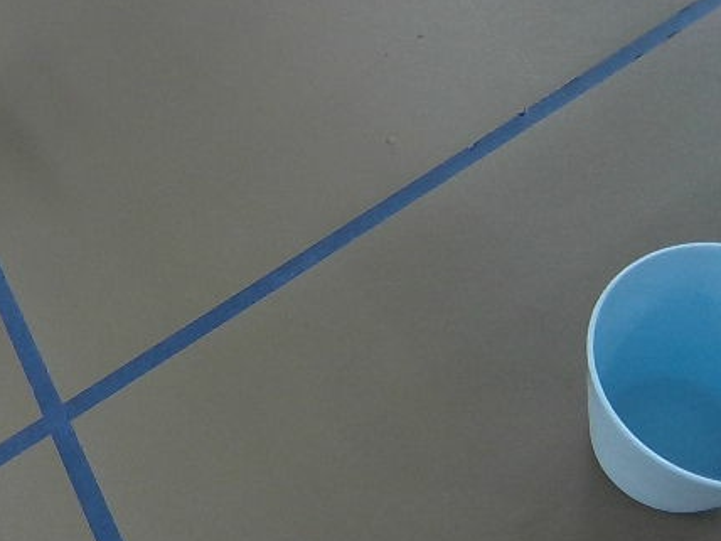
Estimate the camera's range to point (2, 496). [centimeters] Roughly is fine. 33 cm
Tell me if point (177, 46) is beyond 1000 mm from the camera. No
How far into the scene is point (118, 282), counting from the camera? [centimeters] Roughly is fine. 37 cm
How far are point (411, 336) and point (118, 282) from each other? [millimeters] 145 mm
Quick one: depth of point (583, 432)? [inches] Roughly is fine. 12 in
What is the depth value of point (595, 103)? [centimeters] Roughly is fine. 38 cm
